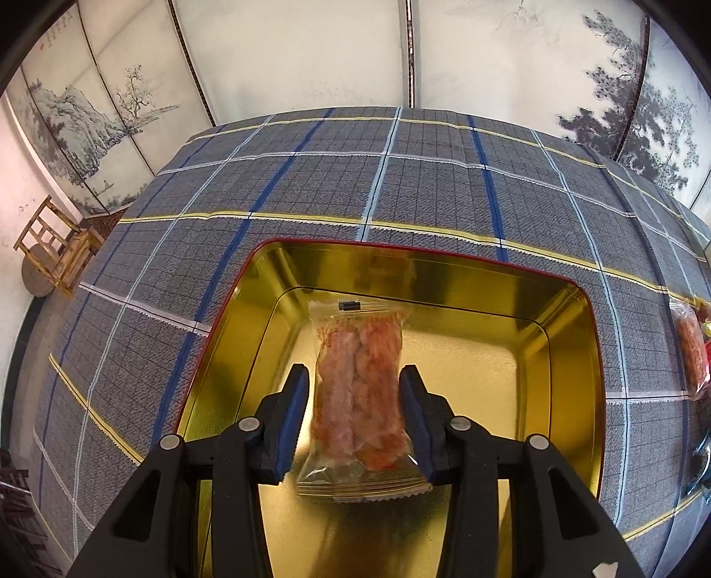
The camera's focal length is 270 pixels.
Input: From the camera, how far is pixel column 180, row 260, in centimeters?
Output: 20.8 cm
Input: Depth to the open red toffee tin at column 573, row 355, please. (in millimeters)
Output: 105 mm
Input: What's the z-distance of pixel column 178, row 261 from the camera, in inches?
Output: 8.2 in
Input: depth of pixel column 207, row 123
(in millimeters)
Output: 539 mm
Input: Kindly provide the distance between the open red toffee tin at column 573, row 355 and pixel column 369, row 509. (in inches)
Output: 5.1 in
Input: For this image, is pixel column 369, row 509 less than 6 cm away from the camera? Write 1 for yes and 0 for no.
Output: 0
